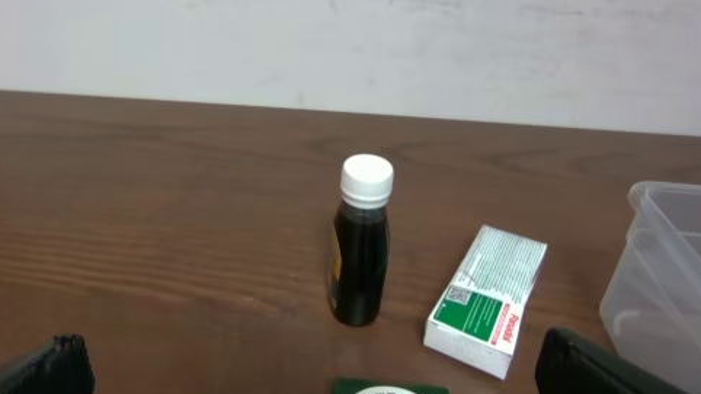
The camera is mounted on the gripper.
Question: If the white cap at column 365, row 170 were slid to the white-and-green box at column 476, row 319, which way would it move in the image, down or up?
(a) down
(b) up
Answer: a

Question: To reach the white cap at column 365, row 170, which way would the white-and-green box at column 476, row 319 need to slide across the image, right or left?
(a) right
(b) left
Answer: b

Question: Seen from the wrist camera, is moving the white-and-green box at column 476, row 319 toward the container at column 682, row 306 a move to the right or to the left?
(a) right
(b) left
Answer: a

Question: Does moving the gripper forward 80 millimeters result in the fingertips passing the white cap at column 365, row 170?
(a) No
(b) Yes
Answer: a

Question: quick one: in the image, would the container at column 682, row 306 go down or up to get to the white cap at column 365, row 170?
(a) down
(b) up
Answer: b

